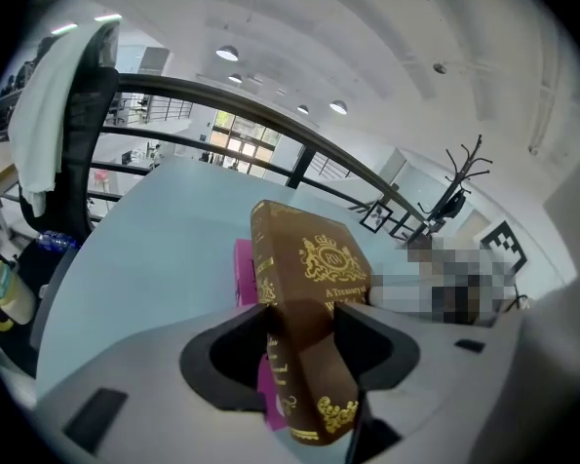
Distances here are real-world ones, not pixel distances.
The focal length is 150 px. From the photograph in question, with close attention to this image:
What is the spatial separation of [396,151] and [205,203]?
4.93 m

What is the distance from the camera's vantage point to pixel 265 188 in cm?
53.3

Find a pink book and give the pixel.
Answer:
(244, 272)

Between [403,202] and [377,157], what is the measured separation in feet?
11.75

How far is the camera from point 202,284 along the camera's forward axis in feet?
0.61

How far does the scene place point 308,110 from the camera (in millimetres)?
5060

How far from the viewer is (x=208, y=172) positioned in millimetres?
442

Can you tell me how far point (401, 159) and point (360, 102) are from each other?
7.698ft

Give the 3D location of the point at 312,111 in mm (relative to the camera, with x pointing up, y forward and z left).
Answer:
(5150, 5130, -883)

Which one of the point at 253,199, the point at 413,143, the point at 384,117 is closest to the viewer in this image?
the point at 253,199

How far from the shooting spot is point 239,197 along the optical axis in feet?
1.33

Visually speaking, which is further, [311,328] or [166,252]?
[166,252]

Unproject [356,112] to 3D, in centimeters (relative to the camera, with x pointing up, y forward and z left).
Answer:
(402.7, 378.3, -216.2)

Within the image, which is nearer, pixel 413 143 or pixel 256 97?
pixel 413 143

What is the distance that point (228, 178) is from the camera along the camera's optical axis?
0.47 meters

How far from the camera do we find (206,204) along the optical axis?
318 millimetres

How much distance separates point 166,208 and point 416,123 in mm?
4665

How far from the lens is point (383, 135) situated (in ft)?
10.43
